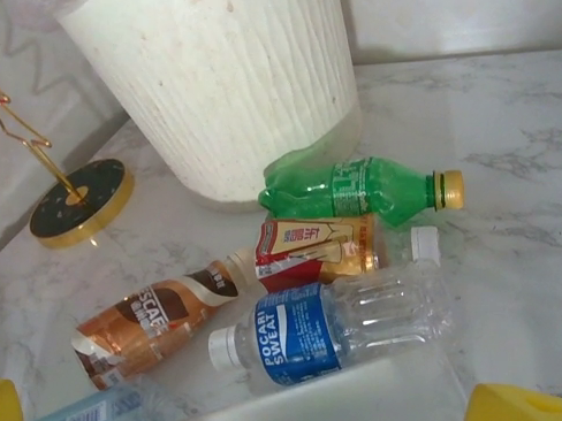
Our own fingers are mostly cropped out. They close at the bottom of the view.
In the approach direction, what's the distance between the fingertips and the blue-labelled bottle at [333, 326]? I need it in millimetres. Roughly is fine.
about 159 millimetres

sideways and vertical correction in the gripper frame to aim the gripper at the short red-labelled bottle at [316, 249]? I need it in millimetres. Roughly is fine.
right 51 millimetres, down 76 millimetres

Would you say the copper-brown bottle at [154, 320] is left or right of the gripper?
left

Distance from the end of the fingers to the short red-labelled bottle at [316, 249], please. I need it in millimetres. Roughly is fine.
about 241 millimetres

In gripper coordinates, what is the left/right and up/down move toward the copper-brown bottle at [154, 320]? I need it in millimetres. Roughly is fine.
left 70 millimetres, down 138 millimetres

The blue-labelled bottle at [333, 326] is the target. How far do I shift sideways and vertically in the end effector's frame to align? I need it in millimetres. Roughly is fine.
right 54 millimetres, down 96 millimetres

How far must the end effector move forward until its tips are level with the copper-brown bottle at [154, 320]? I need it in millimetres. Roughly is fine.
about 221 millimetres

